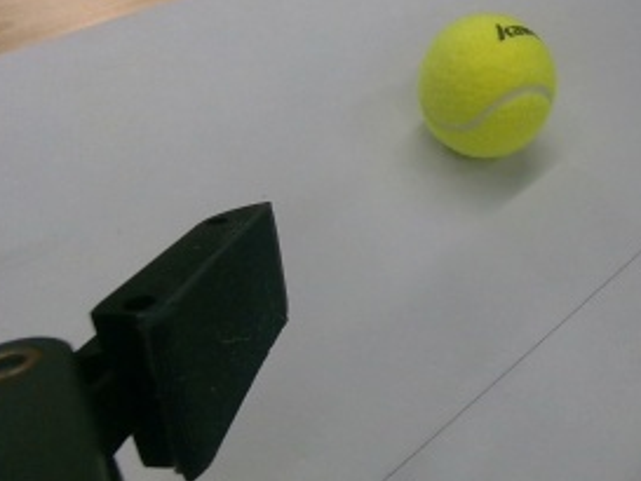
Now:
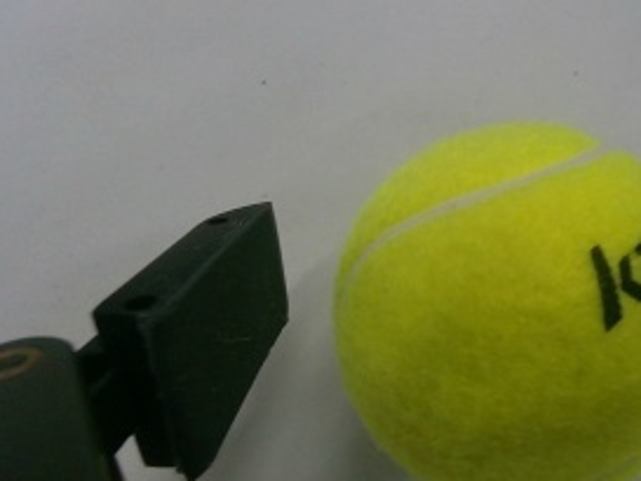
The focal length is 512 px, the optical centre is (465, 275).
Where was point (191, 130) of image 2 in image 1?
[359, 64]
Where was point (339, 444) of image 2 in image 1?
[415, 163]
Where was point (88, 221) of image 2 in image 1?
[319, 88]
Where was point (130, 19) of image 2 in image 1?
[337, 30]
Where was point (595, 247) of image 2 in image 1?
[499, 25]
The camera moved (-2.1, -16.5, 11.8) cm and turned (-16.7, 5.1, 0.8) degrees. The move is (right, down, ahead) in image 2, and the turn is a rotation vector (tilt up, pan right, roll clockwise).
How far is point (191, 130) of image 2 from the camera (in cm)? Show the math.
In image 1: (359, 64)
Lens distortion: small
With the camera's turn undone = (359, 64) rotated by (16.7, -5.1, -0.8) degrees = (280, -148)
Shift in y = -148 - 130 = -278 px
Pixels from centre = -148 - 275 = -423 px
Depth = (focal length * move down - pixels from centre * move ahead) / shift = (512 * (-16.5) - (-423) * 11.8) / (-278) = (-8448 - (-4991.4)) / (-278) = -3456.6 / (-278) = 12.4 cm
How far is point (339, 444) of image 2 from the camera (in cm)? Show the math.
In image 1: (415, 163)
Lens distortion: small
With the camera's turn undone = (415, 163) rotated by (16.7, -5.1, -0.8) degrees = (356, -11)
Shift in y = -11 - 444 = -455 px
Pixels from centre = -11 - 275 = -286 px
Depth = (focal length * move down - pixels from centre * move ahead) / shift = (512 * (-16.5) - (-286) * 11.8) / (-455) = (-8448 - (-3374.8)) / (-455) = -5073.2 / (-455) = 11.1 cm
